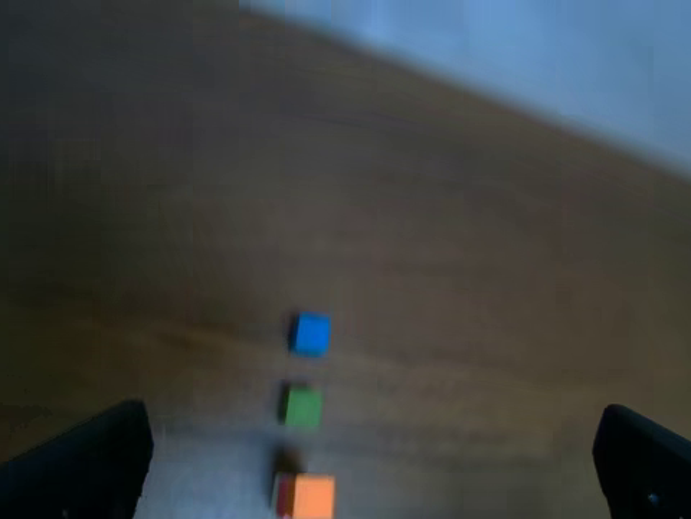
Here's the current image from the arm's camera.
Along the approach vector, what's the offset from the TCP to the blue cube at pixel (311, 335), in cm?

approximately 25.5 cm

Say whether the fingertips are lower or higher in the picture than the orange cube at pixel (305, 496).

higher

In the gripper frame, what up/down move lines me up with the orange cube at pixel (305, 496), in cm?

down: 20.6 cm

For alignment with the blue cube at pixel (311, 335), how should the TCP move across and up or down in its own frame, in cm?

left: 6.4 cm, then down: 16.2 cm

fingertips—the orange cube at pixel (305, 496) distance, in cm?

approximately 25.0 cm

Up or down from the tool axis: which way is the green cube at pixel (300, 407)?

down

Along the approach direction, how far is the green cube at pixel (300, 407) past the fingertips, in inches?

approximately 8.2 in

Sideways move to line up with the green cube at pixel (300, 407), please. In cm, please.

left: 6.7 cm

